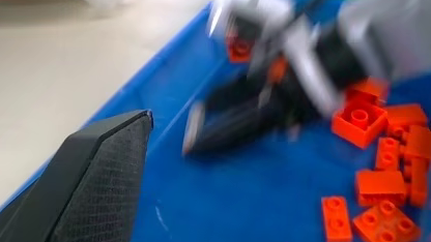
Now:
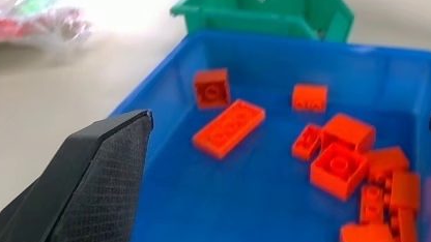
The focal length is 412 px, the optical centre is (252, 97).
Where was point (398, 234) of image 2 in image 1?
[410, 180]
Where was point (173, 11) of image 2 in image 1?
out of view
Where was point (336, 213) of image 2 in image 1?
[354, 158]
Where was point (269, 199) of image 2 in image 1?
[293, 144]
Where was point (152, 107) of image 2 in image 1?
[188, 56]
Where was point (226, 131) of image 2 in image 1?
hidden
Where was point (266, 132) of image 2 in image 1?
hidden
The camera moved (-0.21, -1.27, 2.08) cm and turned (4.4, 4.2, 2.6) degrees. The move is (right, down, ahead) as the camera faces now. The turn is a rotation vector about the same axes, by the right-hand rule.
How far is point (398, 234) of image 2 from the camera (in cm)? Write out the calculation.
Same point in image 1: (410, 180)
Lens distortion: small
With the camera's turn undone = (410, 180) rotated by (-4.4, -4.2, -2.6) degrees = (383, 204)
Shift in y = 204 - 234 = -30 px
Pixels from centre = 204 - 97 = 107 px
Depth = (focal length * move down - pixels from centre * move ahead) / shift = (412 * (-1.27) - 107 * 2.08) / (-30) = (-523.24 - 222.56) / (-30) = -745.8 / (-30) = 24.9 cm
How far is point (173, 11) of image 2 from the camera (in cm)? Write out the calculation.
Same point in image 1: out of view, so can't triangulate
Estimated depth: about 39.6 cm
